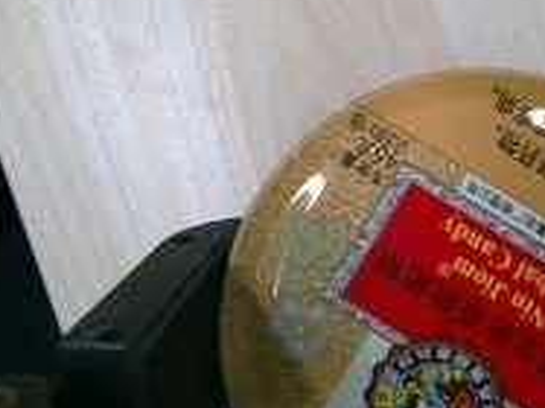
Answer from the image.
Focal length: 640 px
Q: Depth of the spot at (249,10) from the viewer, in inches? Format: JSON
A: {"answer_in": 5.9}
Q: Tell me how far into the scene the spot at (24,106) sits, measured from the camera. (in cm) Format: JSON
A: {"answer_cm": 16.0}
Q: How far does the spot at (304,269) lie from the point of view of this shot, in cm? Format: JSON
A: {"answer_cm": 8.2}
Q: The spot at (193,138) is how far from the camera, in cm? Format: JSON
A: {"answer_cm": 15.0}
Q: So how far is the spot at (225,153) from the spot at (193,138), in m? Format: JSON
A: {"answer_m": 0.008}
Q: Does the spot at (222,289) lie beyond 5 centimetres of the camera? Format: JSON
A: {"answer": true}
